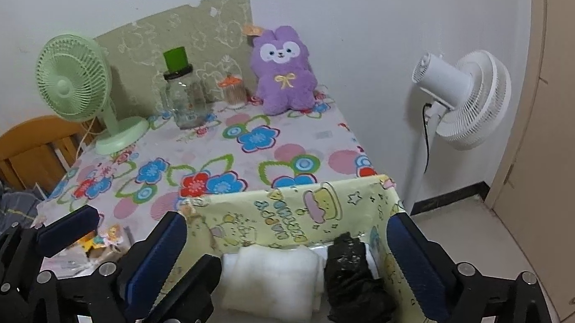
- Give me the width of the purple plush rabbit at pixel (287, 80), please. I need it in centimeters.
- Around 12.0 cm, I'd say.
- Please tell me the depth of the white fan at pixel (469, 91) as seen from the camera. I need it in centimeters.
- Approximately 51.5 cm.
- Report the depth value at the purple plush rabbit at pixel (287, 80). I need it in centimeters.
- Roughly 54.0 cm from the viewpoint.
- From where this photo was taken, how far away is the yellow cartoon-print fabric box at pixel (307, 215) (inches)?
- The camera is 9.1 in from the yellow cartoon-print fabric box at pixel (307, 215).
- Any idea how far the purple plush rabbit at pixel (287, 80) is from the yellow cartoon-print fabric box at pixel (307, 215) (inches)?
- approx 14.5 in
